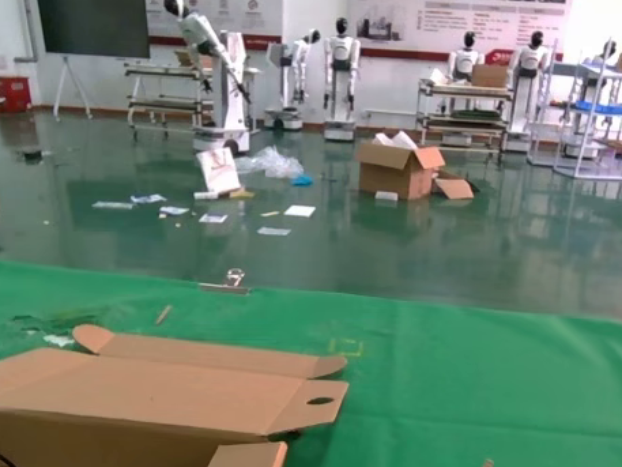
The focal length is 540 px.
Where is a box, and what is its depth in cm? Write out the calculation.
Position in the image: (398, 170)
Edge pixels: (360, 169), (432, 174)
Size in the image = sqrt((432 - 360)^2 + (174 - 169)^2) = 72 px
Physical size ≈ 56.8 cm
Depth = focal length * physical size / size in the image = 540 * 56.8 / 72 = 426.0 cm
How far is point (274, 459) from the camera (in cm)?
37.6
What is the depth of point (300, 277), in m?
2.768
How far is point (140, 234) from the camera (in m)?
3.150
